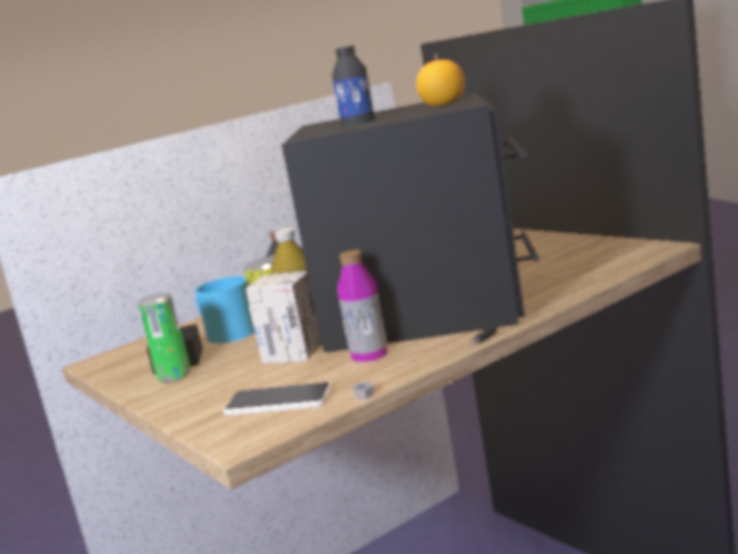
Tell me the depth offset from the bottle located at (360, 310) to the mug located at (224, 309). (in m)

~0.21 m

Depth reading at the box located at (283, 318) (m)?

~1.29 m

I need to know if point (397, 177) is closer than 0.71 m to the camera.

No

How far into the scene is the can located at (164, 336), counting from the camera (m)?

~1.29 m

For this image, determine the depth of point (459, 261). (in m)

~1.28 m

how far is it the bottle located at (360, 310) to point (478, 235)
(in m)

~0.20 m

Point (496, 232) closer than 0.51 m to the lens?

No

